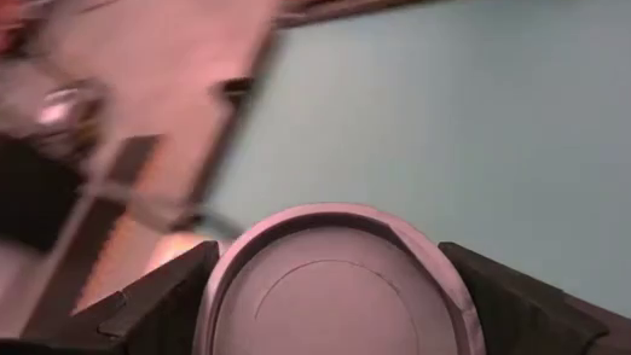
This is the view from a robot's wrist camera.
Of the spot at pixel (x=282, y=326) and the spot at pixel (x=160, y=324), which one is farther from the camera?
Answer:
the spot at pixel (x=282, y=326)
From the camera, how far is the spot at pixel (x=527, y=289) in m? No need to be exact.
Answer:
0.08m
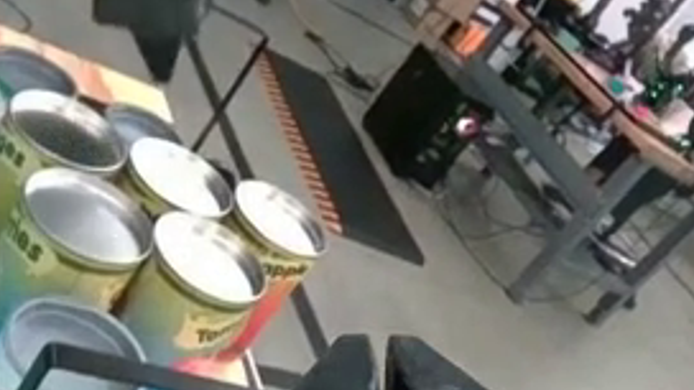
Of the spot at pixel (x=264, y=128) and the spot at pixel (x=401, y=8), which one is farther from the camera?
Answer:
the spot at pixel (x=401, y=8)
From the camera, how far is the spot at pixel (x=562, y=248) in m? No need to be exact.
Answer:
3.27m
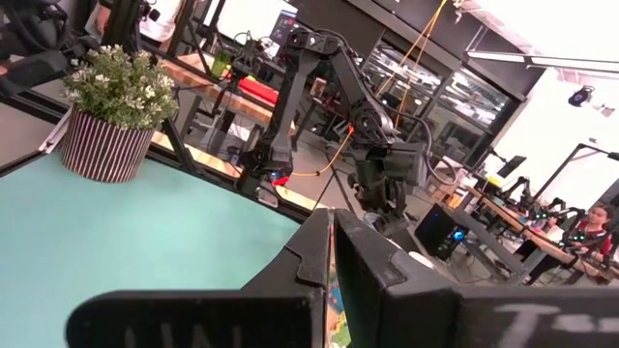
Of the spot at pixel (x=489, y=212) and the spot at pixel (x=442, y=37), which one is farther from the camera?
Answer:
the spot at pixel (x=442, y=37)
From the camera, how far is the spot at pixel (x=360, y=123) in m? No need to be exact.
Answer:
0.58m
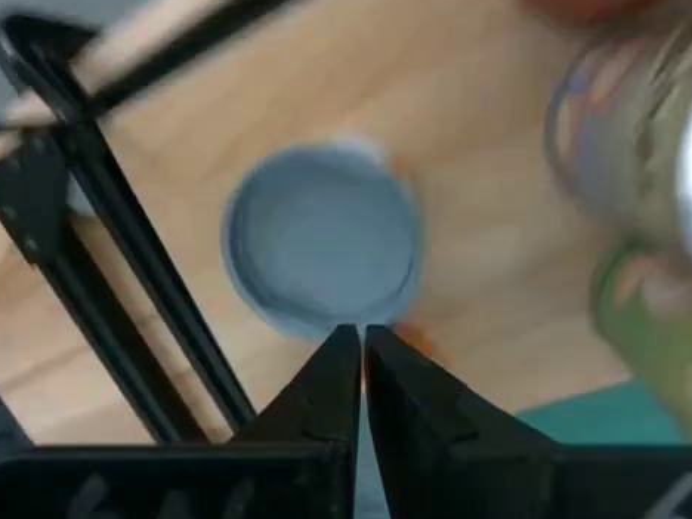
Of the spot at pixel (x=352, y=407) and the spot at pixel (x=550, y=184), which one is farther from the camera?
Answer:
the spot at pixel (x=550, y=184)
From the camera, how far is the spot at pixel (x=79, y=232) in m? No need to be exact.
Answer:
0.28m
